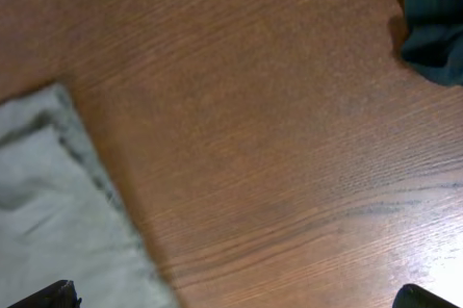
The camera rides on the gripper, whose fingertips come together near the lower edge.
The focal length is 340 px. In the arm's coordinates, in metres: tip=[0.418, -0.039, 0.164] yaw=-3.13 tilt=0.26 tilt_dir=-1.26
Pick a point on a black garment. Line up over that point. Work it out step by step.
Black garment: pixel (441, 37)
Where the gripper would land: (253, 181)
Offset right in the picture: about 0.124 m
Offset up in the picture: about 0.103 m
Picture right, in the arm's axes = (cos(yaw), sin(yaw)) = (cos(-3.13), sin(-3.13)) = (-1.000, -0.012)
Picture up, in the arm's axes = (-sin(yaw), cos(yaw)) = (0.012, -1.000)
Move = offset right * picture right + offset up * picture up = 0.124 * (-1.000, -0.012) + 0.103 * (0.012, -1.000) = (-0.123, -0.104) m
Target = tip + move = (0.418, -0.039) + (-0.123, -0.104) = (0.295, -0.143) m
Distance to move = sqrt((-0.123)^2 + (-0.104)^2) = 0.161 m
Lined up before the move (within 0.02 m)? 0.161 >= 0.02, so no
